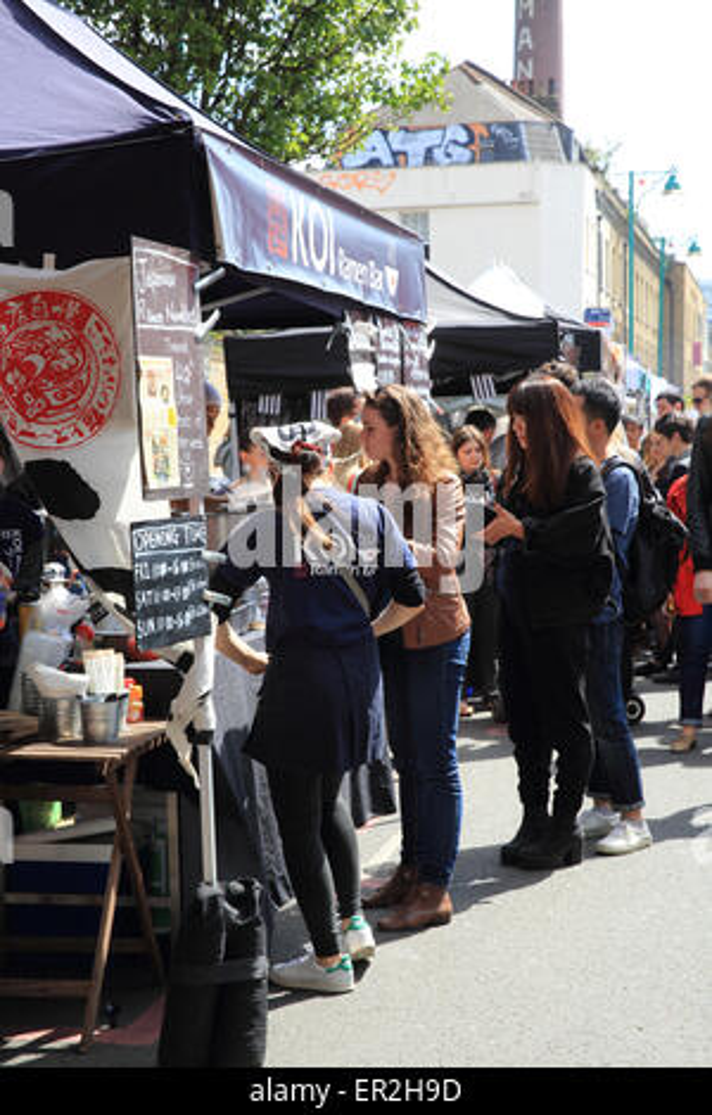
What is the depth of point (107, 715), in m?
4.074
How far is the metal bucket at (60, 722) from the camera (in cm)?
413.3
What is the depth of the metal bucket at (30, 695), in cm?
438.3
